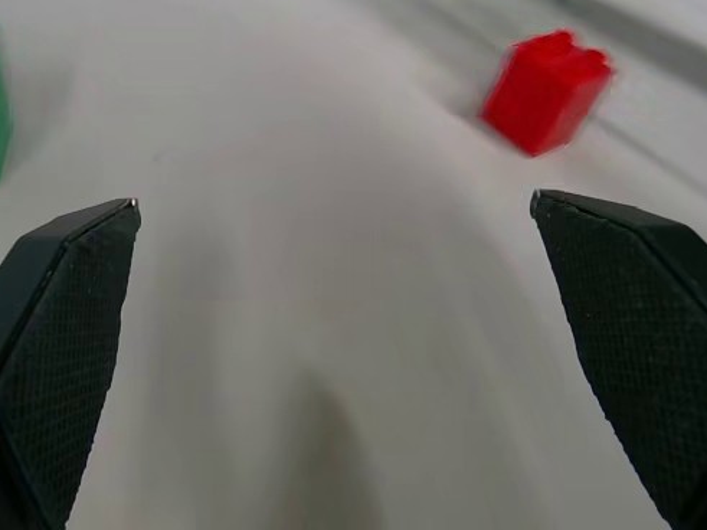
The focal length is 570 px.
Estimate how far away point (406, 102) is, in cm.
24.5
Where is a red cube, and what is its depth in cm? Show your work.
Location: (549, 87)
Endpoints: (511, 141), (575, 43)
Apparent size = √((575 − 511)² + (141 − 43)²) = 117 px
Physical size ≈ 4.5 cm
Depth = focal length × physical size ÷ apparent size = 570 × 4.5 ÷ 117 = 21.9 cm
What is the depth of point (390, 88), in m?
0.25
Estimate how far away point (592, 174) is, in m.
0.23
